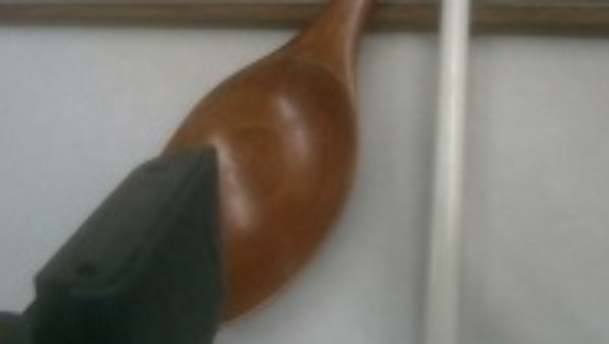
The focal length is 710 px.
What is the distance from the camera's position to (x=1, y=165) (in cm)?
17.6

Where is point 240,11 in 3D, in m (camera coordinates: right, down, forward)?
(-0.015, -0.039, 0.174)

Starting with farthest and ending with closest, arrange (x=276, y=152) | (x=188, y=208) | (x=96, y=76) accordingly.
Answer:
(x=96, y=76) → (x=276, y=152) → (x=188, y=208)

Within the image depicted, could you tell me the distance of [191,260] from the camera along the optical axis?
0.288ft

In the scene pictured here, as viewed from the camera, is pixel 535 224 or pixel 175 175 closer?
pixel 175 175

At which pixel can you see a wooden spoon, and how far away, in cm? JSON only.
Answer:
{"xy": [289, 145], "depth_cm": 15.1}

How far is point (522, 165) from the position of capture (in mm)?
162

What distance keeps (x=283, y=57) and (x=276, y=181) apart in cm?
3.0

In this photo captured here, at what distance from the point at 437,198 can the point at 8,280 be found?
0.100 metres

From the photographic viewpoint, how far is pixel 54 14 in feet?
0.593

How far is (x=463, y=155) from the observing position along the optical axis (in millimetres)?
165

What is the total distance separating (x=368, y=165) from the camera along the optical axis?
167 mm

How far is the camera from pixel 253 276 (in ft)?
0.476

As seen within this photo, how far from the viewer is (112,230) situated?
79mm

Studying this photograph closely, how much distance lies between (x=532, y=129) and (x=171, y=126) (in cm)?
8.6

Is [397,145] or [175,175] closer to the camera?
[175,175]

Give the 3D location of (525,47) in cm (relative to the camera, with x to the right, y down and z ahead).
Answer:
(5.4, -3.0, 16.9)
